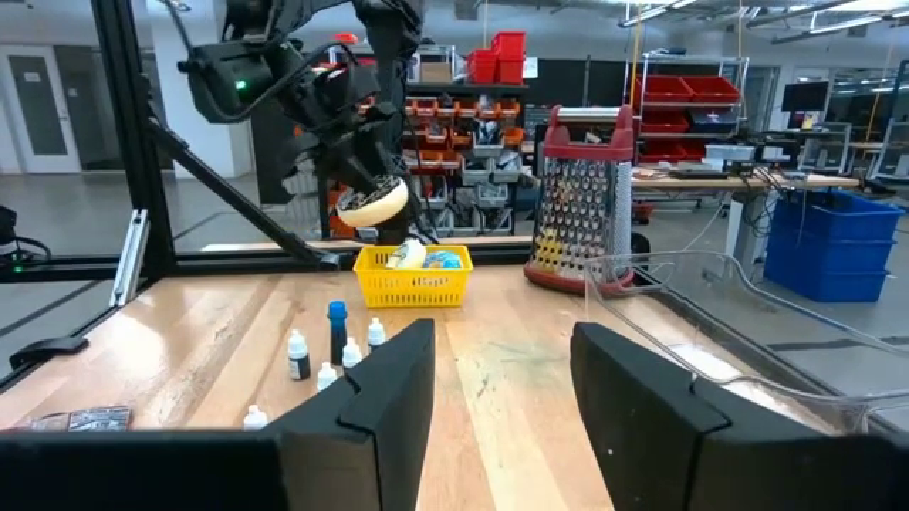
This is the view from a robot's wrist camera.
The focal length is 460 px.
In the gripper's forward direction, the gap from the tips to the blue cap measures 0.31 m.
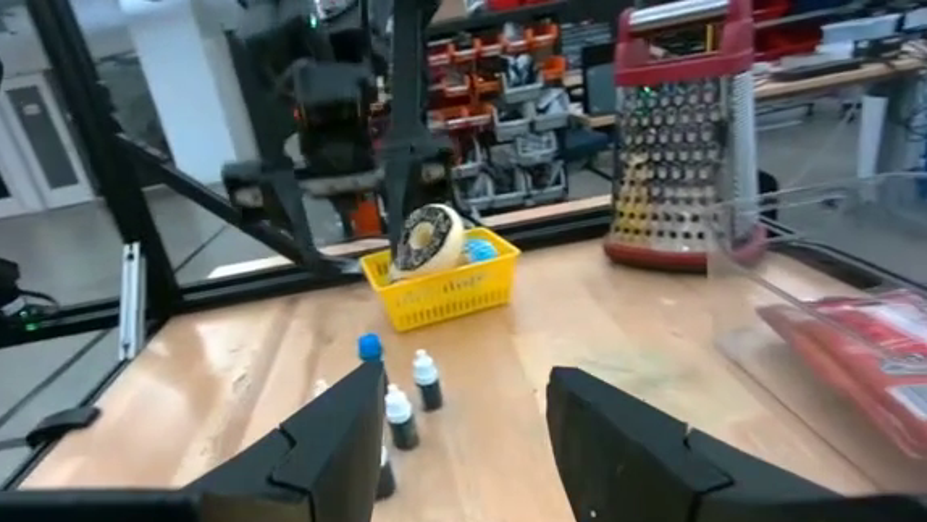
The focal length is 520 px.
In the gripper's forward direction, the gap from the tips to the small dark bottle located at column 398, row 403 measures 0.21 m.
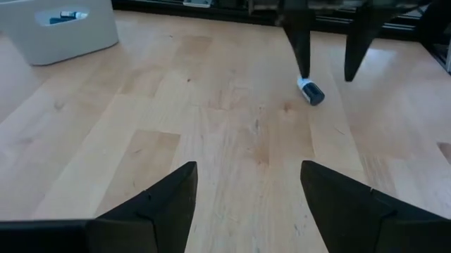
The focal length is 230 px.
In the gripper's forward direction, the gap from the tips to the small dark bottle located at column 313, row 95 measures 0.17 m.
